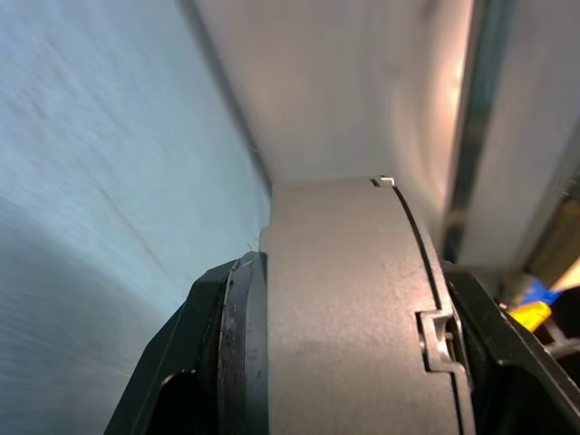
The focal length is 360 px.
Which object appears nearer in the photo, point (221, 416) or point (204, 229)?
point (221, 416)

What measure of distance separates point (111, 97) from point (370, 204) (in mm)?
162

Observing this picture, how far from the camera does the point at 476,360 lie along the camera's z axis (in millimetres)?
64

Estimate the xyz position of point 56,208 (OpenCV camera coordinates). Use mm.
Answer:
(-81, -4, 122)

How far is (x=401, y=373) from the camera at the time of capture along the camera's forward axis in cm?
6.1

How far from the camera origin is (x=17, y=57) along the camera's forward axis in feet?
0.409

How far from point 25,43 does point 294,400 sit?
0.156 m

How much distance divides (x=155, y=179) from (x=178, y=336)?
15.9cm

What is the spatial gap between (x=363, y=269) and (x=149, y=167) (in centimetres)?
16.9

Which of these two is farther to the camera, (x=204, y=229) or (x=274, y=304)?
(x=204, y=229)

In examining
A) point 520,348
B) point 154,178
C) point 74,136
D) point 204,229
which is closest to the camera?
point 520,348

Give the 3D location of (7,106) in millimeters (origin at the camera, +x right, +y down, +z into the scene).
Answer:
(-92, -38, 114)

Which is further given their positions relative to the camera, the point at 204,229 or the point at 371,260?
the point at 204,229

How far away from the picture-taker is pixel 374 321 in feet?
0.211

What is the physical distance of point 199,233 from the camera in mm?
255

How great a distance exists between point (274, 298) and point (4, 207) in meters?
0.089

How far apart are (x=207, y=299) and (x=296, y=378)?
1.03 inches

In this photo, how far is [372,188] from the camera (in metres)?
0.087

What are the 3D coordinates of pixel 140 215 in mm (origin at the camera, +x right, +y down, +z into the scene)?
(-76, -3, 179)

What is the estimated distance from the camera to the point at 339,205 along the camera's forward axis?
0.269 feet

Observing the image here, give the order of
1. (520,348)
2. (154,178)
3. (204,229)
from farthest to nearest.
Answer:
(204,229), (154,178), (520,348)

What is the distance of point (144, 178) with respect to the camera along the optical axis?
7.63 inches

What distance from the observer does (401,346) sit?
0.062 metres
